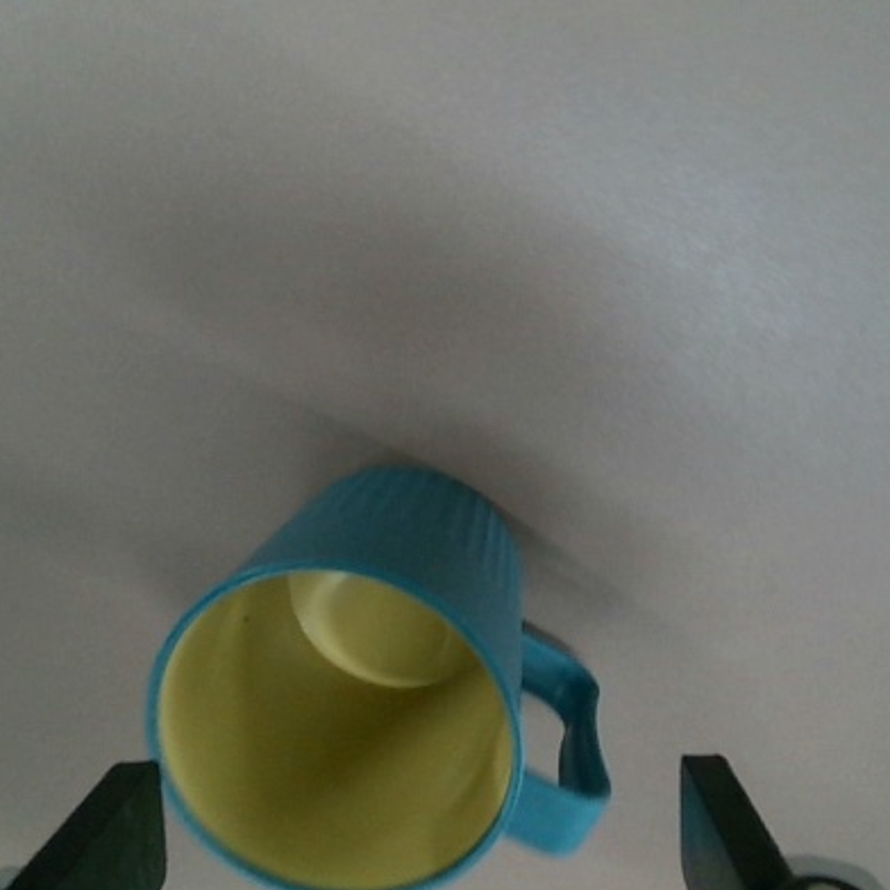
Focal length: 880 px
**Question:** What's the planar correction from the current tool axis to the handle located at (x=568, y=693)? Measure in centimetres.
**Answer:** right 3.9, down 2.7

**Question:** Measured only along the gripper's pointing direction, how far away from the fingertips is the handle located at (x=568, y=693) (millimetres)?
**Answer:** 104

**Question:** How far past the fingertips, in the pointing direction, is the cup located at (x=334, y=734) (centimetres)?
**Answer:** 8.7

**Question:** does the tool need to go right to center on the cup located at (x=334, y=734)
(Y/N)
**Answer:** N

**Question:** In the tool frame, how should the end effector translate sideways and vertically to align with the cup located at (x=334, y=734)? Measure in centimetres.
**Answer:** left 3.0, down 3.2

